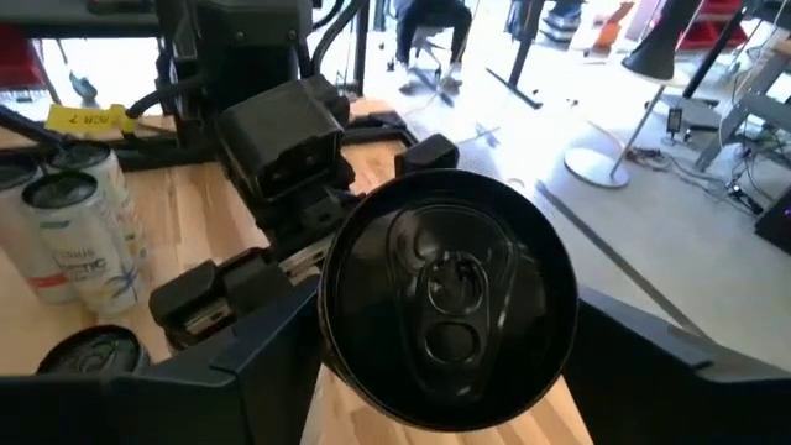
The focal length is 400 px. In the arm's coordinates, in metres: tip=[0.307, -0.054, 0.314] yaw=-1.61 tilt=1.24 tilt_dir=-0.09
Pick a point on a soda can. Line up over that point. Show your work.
Soda can: at (76, 220)
Going straight down, the gripper lands at: (442, 290)
Gap right in the image ≈ -0.278 m
Gap up in the image ≈ 0.196 m
Image right, in the arm's axes = (cos(yaw), sin(yaw)) = (cos(-1.61), sin(-1.61)) = (-0.039, -0.999)
Image up, in the arm's axes = (-sin(yaw), cos(yaw)) = (0.999, -0.039)
Move = gap right * image right + gap up * image up = -0.278 * (-0.039, -0.999) + 0.196 * (0.999, -0.039) = (0.207, 0.270) m
Target = tip + move = (0.307, -0.054) + (0.207, 0.270) = (0.514, 0.216) m
Distance to move = sqrt(0.207^2 + 0.270^2) = 0.340 m
Lined up before the move (within 0.02 m)? 0.340 >= 0.02, so no
